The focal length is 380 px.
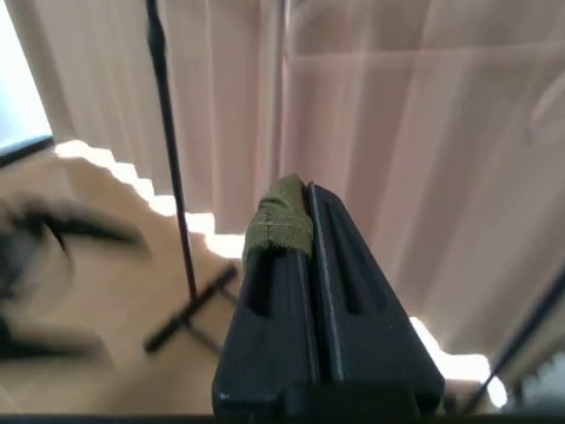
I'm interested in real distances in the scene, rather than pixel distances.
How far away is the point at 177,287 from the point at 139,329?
6.40 inches

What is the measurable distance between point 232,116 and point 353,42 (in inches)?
13.73

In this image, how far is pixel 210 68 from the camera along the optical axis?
2.831 feet

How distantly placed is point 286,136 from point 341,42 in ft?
0.806

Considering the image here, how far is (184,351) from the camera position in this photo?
3.379ft

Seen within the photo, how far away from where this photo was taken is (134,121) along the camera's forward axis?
117.7 cm

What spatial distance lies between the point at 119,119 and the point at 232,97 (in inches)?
20.01

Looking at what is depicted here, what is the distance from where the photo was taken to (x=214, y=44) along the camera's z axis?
2.691ft

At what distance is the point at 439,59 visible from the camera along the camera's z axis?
66.9cm

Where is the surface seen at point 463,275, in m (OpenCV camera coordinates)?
(0.429, 0.150, 0.916)

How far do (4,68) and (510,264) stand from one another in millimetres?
1872

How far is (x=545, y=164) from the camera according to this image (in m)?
0.687

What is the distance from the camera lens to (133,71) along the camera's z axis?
3.438 ft

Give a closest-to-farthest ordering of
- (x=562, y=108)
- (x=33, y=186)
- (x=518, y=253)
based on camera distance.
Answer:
(x=562, y=108), (x=518, y=253), (x=33, y=186)

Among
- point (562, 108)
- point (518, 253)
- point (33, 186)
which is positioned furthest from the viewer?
point (33, 186)

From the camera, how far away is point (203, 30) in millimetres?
823

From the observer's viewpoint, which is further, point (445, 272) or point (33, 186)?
point (33, 186)

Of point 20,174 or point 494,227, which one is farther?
point 20,174

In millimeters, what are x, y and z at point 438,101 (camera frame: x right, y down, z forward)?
(288, -203, 711)

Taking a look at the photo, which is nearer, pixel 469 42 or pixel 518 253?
pixel 469 42

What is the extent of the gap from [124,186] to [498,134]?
1329 mm

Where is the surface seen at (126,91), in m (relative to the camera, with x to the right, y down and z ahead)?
(-0.456, -0.353, 1.108)

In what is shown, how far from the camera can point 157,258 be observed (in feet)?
4.163
